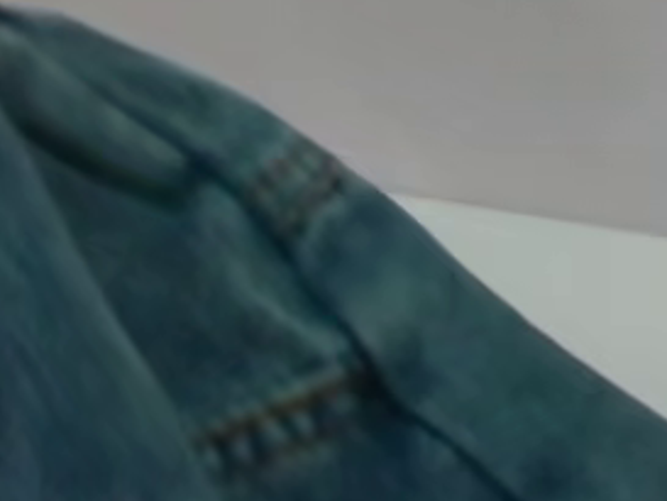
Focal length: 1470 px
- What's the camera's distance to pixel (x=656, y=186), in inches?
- 16.1 inches or so.
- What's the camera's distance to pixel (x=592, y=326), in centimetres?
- 38.7 centimetres, roughly.
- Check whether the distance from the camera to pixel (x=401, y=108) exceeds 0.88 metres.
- No.
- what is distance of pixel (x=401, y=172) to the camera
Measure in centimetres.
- The depth is 46.6 centimetres.
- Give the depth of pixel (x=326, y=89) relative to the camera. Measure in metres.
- Estimated at 0.461 metres.
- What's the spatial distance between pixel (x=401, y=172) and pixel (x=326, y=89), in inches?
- approx 1.4 inches
